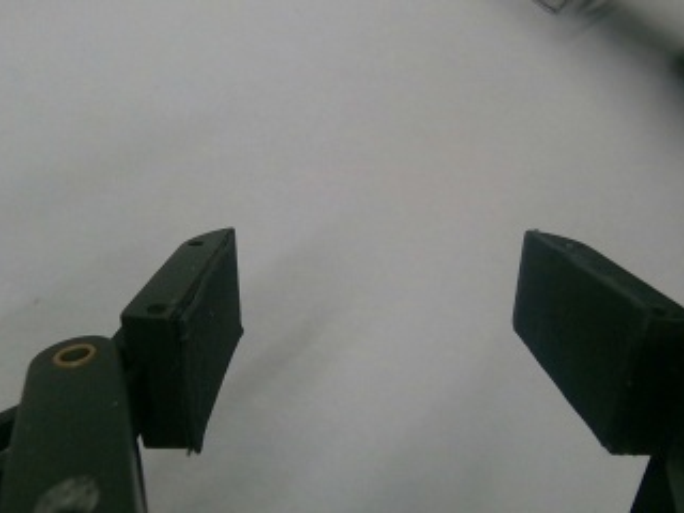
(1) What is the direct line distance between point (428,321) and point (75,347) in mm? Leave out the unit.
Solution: 130
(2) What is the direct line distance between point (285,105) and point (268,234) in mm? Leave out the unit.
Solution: 67
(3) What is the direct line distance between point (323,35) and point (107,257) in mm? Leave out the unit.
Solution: 159
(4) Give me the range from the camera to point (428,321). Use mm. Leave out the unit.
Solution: 177
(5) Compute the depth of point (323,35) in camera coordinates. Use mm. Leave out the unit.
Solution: 238
